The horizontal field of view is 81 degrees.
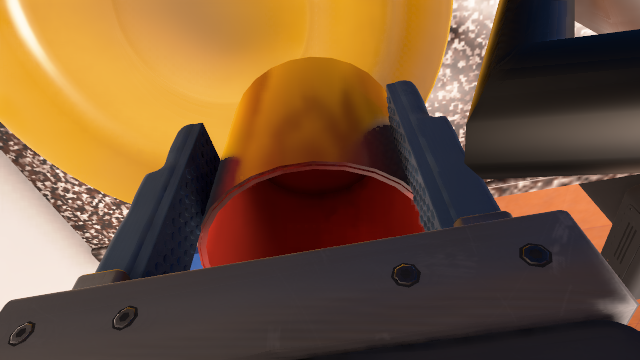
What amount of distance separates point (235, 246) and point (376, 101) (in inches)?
3.54

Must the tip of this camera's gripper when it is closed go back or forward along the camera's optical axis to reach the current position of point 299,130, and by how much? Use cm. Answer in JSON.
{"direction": "back", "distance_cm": 2.3}

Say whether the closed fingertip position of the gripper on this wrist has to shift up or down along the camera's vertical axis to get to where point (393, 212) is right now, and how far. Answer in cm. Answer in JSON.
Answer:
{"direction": "down", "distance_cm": 3.9}

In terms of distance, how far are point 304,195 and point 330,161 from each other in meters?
0.120

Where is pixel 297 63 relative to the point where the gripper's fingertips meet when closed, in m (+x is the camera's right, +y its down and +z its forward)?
(-0.002, -0.032, 0.024)

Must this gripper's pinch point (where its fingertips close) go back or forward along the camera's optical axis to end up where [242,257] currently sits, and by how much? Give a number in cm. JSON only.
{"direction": "forward", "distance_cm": 1.9}

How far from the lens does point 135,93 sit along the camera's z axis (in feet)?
0.963

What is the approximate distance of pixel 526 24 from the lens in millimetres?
40

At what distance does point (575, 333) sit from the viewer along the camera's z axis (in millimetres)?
50

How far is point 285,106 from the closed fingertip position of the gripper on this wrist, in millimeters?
10

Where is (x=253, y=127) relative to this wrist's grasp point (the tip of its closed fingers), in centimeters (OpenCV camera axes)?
(-1.6, 0.2, -0.8)

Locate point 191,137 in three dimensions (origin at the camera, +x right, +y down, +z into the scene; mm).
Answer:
(-48, -16, 142)

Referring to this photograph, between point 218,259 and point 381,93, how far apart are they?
0.105 m

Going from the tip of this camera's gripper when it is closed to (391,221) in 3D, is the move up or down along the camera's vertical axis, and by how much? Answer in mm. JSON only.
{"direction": "down", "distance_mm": 43}

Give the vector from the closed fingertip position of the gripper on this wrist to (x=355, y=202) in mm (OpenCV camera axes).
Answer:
(30, 36, 66)

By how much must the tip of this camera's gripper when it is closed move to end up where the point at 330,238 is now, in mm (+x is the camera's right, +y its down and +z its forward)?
(15, 54, 53)

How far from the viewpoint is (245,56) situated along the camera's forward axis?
283mm

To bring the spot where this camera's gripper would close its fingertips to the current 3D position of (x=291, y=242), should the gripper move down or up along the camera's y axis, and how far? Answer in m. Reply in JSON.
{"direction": "down", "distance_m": 0.056}

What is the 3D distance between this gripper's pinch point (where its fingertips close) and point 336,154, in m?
0.040

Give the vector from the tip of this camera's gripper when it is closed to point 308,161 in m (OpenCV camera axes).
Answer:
(0.005, 0.017, -0.038)
